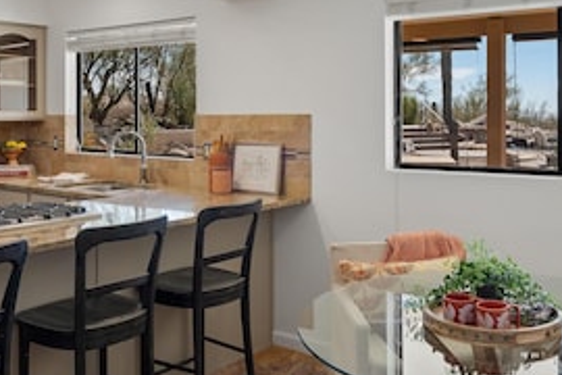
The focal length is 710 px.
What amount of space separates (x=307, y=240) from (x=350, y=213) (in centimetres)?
34

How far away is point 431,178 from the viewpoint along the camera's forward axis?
11.2ft

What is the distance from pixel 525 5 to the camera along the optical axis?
3.03 metres

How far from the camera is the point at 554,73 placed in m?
3.17

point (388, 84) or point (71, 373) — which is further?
point (388, 84)

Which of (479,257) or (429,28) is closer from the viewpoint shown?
(479,257)

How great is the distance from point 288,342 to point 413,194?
1.18 m

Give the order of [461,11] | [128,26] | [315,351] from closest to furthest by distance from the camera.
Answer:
1. [315,351]
2. [461,11]
3. [128,26]

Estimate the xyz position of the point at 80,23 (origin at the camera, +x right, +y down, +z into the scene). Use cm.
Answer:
(-142, -117, 508)

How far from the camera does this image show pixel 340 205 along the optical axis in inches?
148

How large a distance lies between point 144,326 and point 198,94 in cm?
198

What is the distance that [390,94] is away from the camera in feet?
11.7

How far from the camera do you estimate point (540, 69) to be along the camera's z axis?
3.27 meters

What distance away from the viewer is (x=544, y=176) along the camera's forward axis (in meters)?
3.09

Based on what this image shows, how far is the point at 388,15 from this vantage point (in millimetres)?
3468

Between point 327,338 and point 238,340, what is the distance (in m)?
1.88

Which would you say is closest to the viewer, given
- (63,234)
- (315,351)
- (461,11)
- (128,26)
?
(315,351)

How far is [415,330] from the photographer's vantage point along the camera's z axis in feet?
6.75

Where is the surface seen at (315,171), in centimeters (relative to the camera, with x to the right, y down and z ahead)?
(19, -9, 385)

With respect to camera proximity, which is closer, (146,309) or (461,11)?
(146,309)

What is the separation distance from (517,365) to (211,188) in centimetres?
267

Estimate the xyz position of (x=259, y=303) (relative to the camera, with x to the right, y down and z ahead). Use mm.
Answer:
(-114, 638, 4007)

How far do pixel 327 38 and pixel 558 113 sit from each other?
1250 millimetres
